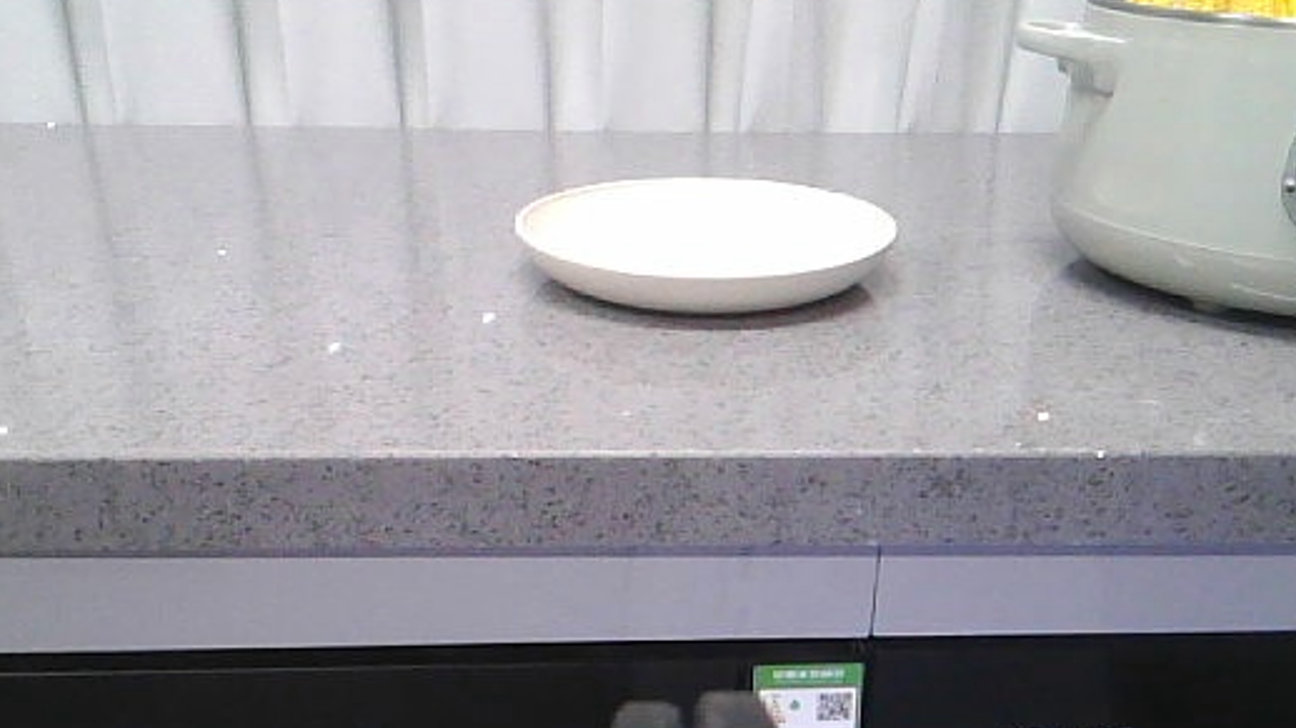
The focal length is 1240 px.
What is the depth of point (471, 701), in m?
0.493
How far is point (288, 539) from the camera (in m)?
0.458
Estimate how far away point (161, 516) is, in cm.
45.2
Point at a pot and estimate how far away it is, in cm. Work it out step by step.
Location: (1282, 166)
Opposite edges: (1262, 308), (1269, 21)
Apparent size = sqrt((1269 - 1262)**2 + (308 - 21)**2) = 287 px
Actual size ~ 12.3 cm
Depth = focal length * actual size / apparent size = 1240 * 12.3 / 287 = 53.1 cm
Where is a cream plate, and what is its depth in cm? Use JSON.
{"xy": [699, 246], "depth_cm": 68.9}
